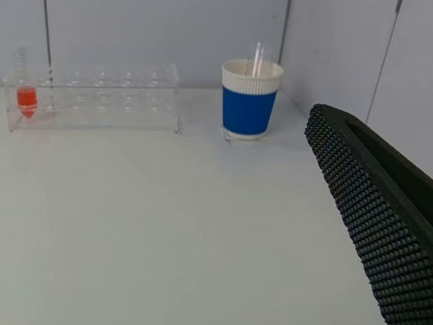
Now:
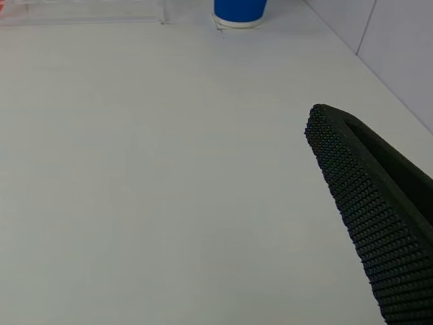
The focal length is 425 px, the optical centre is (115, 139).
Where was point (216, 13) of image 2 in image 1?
[225, 125]
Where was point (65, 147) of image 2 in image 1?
[86, 247]
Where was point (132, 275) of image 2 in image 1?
out of view
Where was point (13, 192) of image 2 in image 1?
[38, 286]
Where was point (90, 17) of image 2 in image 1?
[111, 125]
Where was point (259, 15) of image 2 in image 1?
[263, 129]
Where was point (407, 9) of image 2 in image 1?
[392, 134]
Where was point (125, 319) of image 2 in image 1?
out of view
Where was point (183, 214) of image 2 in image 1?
[191, 316]
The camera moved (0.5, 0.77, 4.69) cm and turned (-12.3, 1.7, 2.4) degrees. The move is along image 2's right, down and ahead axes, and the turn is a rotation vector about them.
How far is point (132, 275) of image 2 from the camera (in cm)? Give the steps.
Match in image 1: out of view, so can't triangulate
Depth ≈ 24.5 cm
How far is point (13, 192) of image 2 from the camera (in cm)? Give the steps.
Match in image 1: (38, 286)
Lens distortion: small
With the camera's turn undone = (38, 286) rotated by (12.3, -1.7, -2.4) degrees = (33, 193)
Disparity in x = 33 − 13 = 20 px
Pixels from centre = 33 − 115 = -82 px
Depth = (focal length × move right − pixels from centre × move ahead) / disparity = (425 × 0.5 − (-82) × 4.69) / 20 = (212.5 − (-384.58)) / 20 = 597.08 / 20 = 29.9 cm
